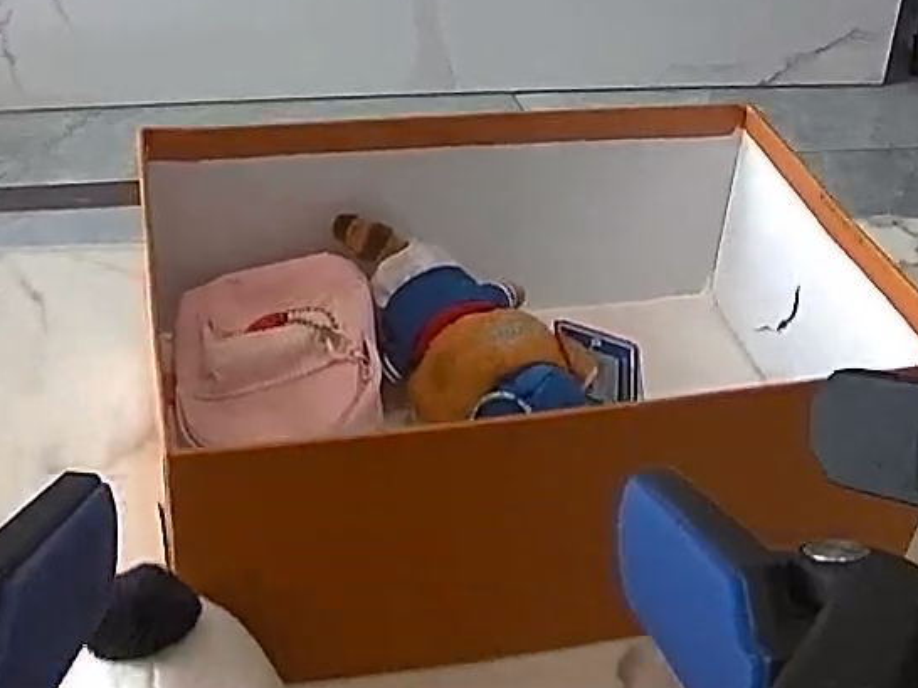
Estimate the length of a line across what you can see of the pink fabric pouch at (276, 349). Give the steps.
True span ≈ 8.7 cm
Endpoints: (174, 359), (373, 341)
Span in pixels = sqrt((373 - 174)^2 + (359 - 341)^2) = 200 px
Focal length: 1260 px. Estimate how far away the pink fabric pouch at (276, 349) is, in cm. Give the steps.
Depth = focal length * true span / span in pixels = 1260 * 8.7 / 200 = 54.8 cm
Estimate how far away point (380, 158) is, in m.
0.564
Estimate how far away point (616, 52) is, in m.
1.768
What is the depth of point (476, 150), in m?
0.573
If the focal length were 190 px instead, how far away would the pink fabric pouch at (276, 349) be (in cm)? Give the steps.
Depth = focal length * true span / span in pixels = 190 * 8.7 / 200 = 8.3 cm
